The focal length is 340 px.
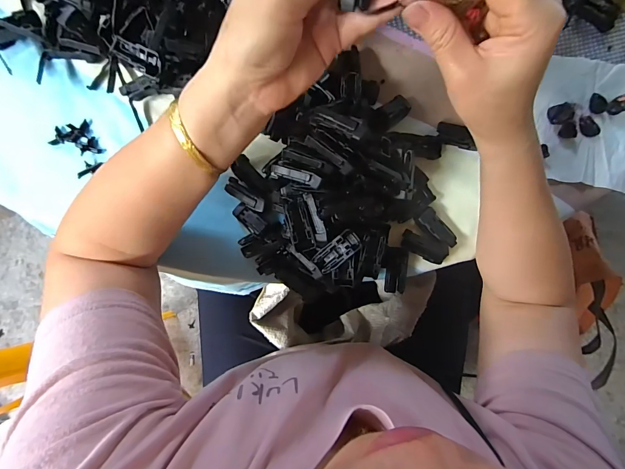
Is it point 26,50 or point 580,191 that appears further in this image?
point 26,50

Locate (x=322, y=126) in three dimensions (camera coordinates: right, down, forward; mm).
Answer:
(9, -85, 274)

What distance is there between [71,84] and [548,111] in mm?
495

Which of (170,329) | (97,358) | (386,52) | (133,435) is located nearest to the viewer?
(133,435)

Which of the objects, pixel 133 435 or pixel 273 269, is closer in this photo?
pixel 133 435

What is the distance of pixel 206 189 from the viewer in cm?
27.7

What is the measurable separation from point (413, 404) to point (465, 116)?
21.5 cm

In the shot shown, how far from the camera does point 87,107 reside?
0.370 m

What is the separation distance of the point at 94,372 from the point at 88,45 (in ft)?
1.015

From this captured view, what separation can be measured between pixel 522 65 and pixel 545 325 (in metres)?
0.233

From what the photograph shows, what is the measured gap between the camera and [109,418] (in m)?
0.195

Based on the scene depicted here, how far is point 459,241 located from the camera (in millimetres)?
343

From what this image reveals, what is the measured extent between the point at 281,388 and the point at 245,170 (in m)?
0.207

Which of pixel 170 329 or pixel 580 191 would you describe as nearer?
pixel 580 191

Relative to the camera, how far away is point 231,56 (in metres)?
0.207

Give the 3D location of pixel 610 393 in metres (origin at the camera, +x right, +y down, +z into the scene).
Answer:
(1.036, 0.553, 1.079)

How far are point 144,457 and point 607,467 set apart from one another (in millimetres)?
290

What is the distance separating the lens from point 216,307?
61.0cm

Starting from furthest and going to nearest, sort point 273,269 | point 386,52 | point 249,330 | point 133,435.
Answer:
point 249,330 > point 386,52 > point 273,269 > point 133,435

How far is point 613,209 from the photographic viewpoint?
3.877 feet

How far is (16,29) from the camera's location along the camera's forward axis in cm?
34.9

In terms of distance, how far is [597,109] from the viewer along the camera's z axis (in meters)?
0.349

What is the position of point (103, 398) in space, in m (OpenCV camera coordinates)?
(-0.123, 0.098, 0.206)
